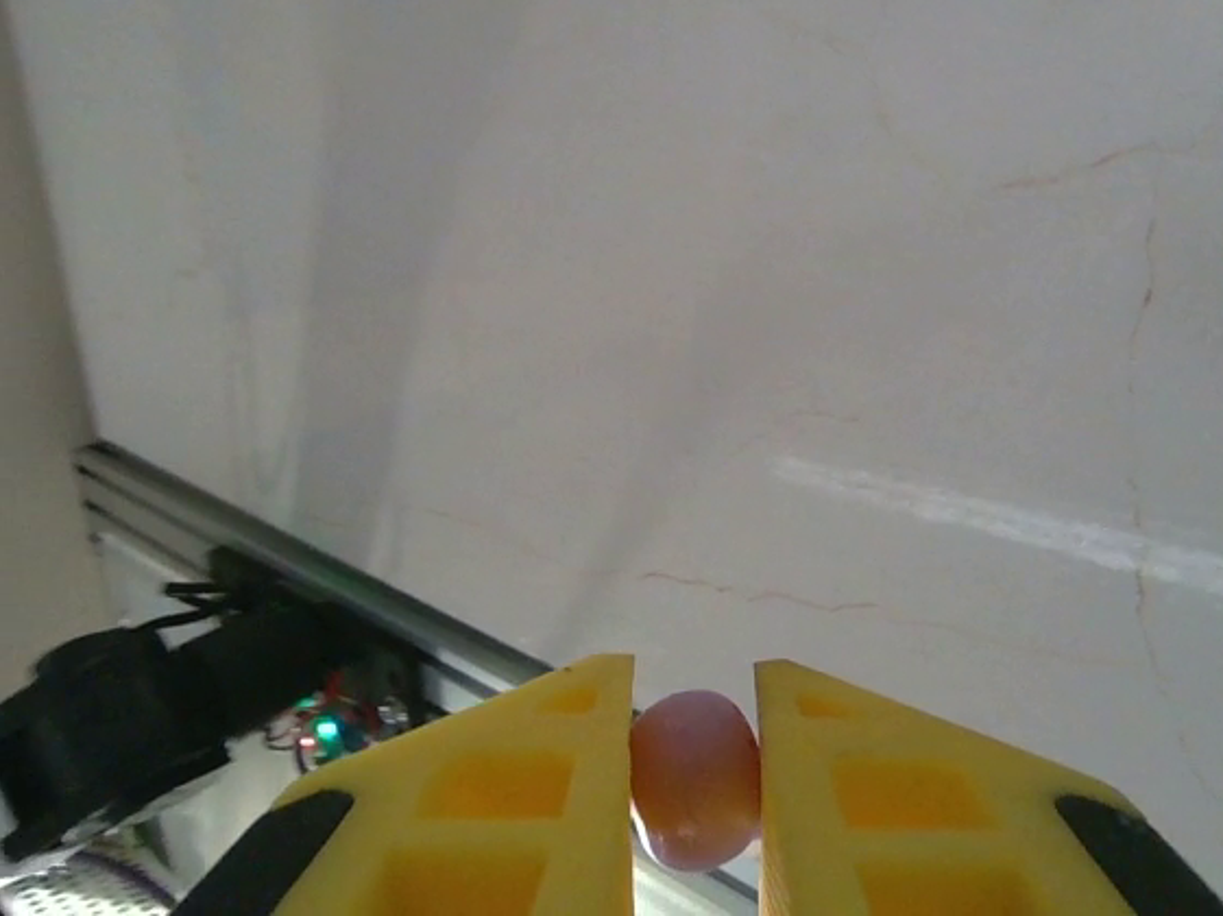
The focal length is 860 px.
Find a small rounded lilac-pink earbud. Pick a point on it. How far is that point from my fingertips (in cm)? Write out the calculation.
Where the fingertips would meet: at (701, 699), depth ≈ 9.4 cm
Small rounded lilac-pink earbud: at (694, 773), depth ≈ 8.4 cm
Ahead = object depth − fingertip depth = 8.4 − 9.4 = -1.0 cm
Right of the fingertips ≈ -0.1 cm
Down from the fingertips ≈ 0.4 cm
Total distance = √(ahead² + right² + down²) = √((-1.0)² + (-0.1)² + 0.4²) = 1.1 cm
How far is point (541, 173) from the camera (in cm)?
30.9
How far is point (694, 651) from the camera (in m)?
0.324
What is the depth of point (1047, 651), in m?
0.242
